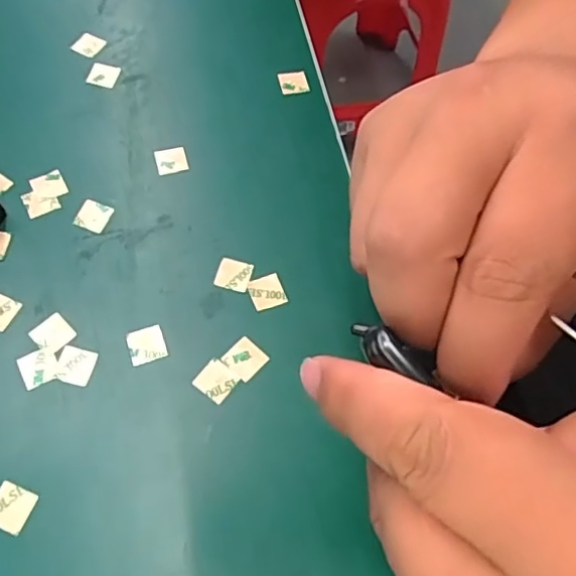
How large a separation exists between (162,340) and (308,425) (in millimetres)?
72

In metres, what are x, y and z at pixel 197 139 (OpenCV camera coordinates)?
(-0.048, -0.079, 0.315)

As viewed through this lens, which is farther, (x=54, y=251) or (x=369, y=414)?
(x=54, y=251)

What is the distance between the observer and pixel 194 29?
348 mm

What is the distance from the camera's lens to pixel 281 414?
25.2 centimetres

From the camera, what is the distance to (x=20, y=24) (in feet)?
1.12

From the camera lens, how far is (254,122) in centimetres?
32.3

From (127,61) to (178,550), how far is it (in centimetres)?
25.5

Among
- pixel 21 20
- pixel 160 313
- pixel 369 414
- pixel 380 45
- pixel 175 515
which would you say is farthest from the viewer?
pixel 380 45

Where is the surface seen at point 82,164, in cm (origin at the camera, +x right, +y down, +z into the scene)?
(-10.5, -6.3, 29.9)

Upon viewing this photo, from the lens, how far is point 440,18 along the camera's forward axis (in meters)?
1.02

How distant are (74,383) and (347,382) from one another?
147 mm

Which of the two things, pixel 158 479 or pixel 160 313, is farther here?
pixel 160 313

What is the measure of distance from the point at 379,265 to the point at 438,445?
1.83 inches

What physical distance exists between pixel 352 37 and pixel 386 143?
4.442 ft

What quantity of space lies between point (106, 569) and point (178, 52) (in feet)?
0.88

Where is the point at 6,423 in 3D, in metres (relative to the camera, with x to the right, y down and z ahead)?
(-0.114, 0.055, 0.239)

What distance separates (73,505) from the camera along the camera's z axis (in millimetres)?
229

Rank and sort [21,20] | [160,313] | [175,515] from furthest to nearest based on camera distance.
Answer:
[21,20] → [160,313] → [175,515]

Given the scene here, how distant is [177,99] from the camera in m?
0.33

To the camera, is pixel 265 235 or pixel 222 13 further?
pixel 222 13

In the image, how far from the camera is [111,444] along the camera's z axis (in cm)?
23.9

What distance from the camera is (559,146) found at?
145mm
